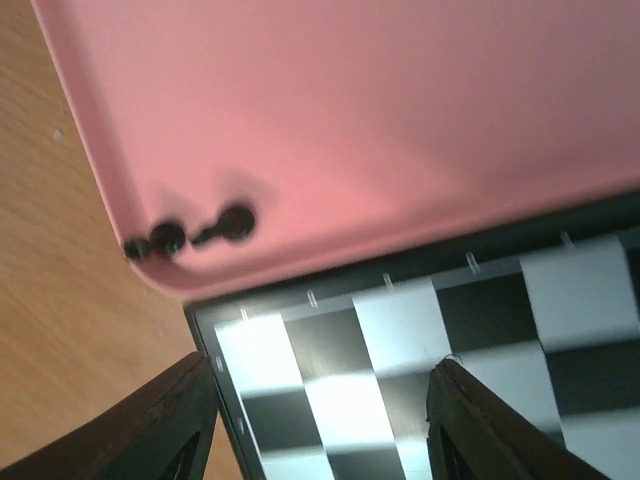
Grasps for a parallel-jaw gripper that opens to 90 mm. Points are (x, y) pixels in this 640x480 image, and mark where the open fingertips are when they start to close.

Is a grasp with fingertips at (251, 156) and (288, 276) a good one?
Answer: No

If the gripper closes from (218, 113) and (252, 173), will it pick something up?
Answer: No

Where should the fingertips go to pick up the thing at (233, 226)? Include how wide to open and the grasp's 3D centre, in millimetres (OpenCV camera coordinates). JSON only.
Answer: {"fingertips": [[220, 187], [246, 262]], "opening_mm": 34, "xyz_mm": [-38, -6, 169]}

